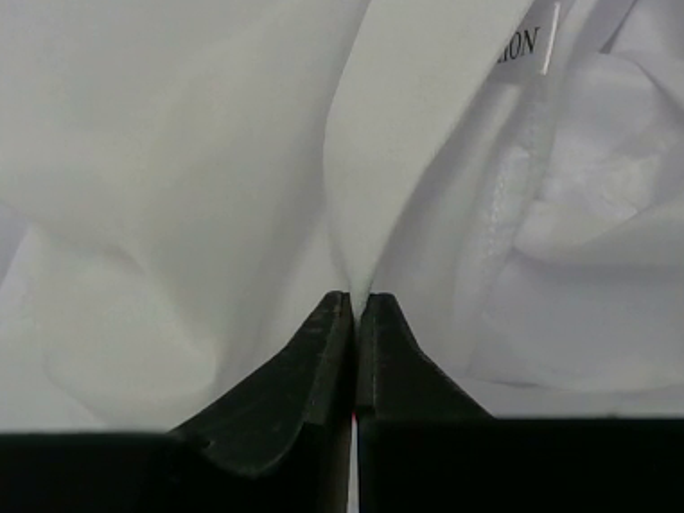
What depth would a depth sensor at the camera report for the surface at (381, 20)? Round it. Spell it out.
Fifteen centimetres
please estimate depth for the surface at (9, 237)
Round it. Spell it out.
Thirty-one centimetres
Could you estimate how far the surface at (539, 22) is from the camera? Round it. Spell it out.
Eighteen centimetres
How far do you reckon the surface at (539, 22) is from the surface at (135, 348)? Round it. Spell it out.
Fifteen centimetres
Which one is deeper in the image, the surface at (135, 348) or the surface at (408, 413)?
The surface at (135, 348)
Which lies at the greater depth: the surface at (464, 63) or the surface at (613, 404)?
The surface at (613, 404)
